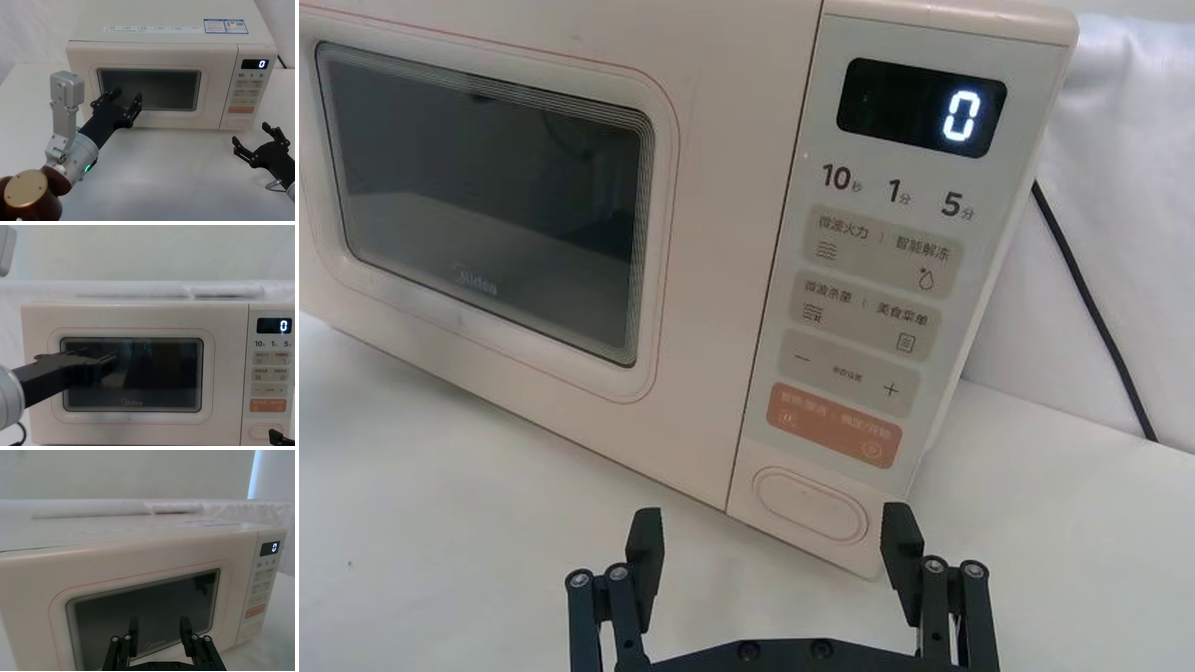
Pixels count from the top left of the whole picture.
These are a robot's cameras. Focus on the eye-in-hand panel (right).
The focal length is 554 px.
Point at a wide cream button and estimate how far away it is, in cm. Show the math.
Location: (802, 506)
Endpoints: (754, 480), (866, 531)
Apparent size = sqrt((866 - 754)^2 + (531 - 480)^2) = 123 px
True size: about 5.7 cm
Depth = focal length * true size / apparent size = 554 * 5.7 / 123 = 25.7 cm
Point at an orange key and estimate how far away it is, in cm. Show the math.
Location: (839, 433)
Endpoints: (769, 401), (897, 450)
Apparent size = sqrt((897 - 769)^2 + (450 - 401)^2) = 137 px
True size: about 5.9 cm
Depth = focal length * true size / apparent size = 554 * 5.9 / 137 = 23.9 cm
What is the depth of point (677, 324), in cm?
25.7
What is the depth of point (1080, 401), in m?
0.483
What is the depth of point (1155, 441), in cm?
46.7
